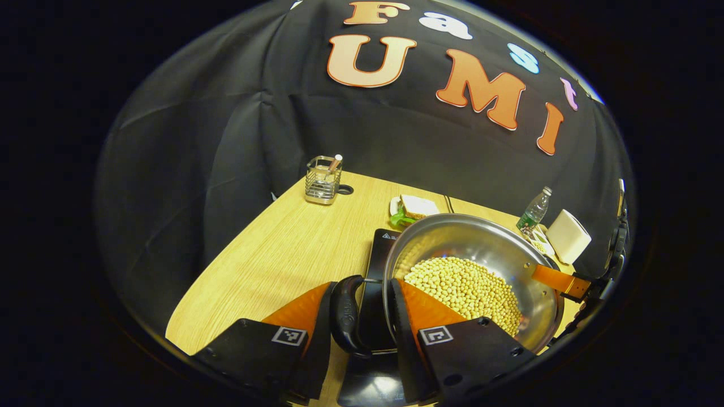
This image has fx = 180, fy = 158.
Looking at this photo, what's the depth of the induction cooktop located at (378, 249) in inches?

11.3 inches

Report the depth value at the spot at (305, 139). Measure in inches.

26.6 inches

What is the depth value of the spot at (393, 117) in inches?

22.8 inches

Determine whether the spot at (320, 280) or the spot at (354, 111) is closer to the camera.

the spot at (320, 280)

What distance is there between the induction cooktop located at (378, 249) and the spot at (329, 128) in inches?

22.1 inches

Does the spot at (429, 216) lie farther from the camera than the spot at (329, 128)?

nope

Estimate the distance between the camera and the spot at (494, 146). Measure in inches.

20.5 inches

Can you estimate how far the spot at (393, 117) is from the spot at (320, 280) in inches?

24.2 inches

